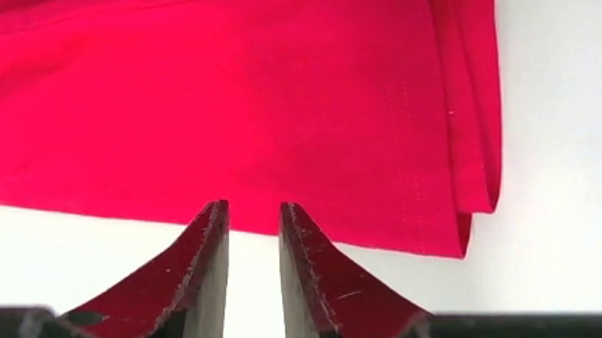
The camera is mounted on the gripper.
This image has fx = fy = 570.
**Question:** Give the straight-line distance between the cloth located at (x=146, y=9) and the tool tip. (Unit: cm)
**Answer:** From the fingertips, the distance to the cloth comes to 12.1 cm.

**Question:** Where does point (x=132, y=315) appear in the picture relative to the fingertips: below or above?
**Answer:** In the picture, point (x=132, y=315) is below the fingertips.

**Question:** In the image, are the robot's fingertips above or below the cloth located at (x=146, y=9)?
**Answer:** The robot's fingertips appear below the cloth located at (x=146, y=9) in the image.

